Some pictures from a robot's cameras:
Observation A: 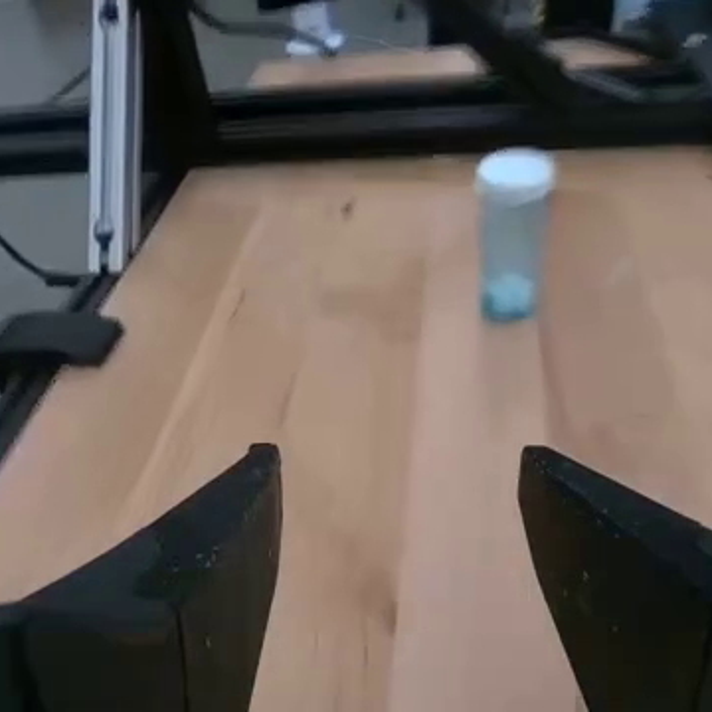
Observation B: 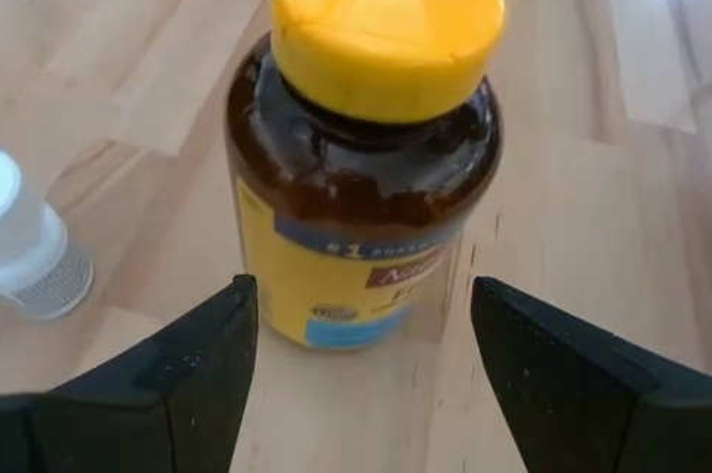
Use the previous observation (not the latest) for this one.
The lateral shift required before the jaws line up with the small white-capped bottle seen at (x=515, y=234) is 4.8 cm right.
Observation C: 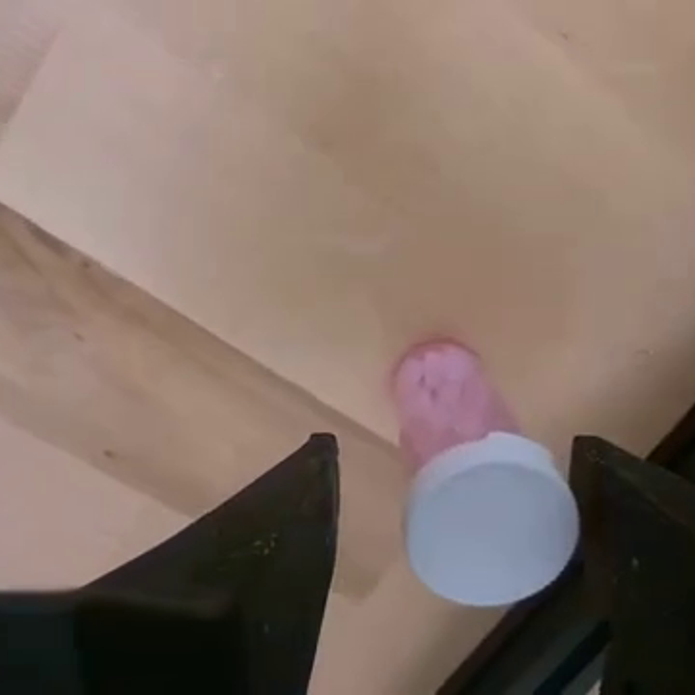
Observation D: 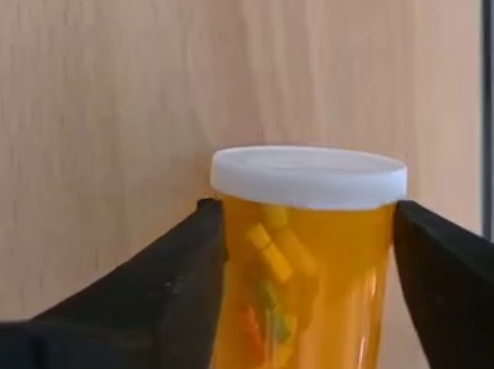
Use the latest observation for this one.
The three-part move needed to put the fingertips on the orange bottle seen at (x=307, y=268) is 0.3 cm left, 0.3 cm down and 1.5 cm back.
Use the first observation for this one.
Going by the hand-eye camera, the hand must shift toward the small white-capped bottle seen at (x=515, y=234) up.
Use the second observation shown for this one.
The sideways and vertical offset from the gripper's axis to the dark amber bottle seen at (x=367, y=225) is 0.2 cm left and 1.5 cm up.
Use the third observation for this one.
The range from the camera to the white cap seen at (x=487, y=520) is 9.0 cm.
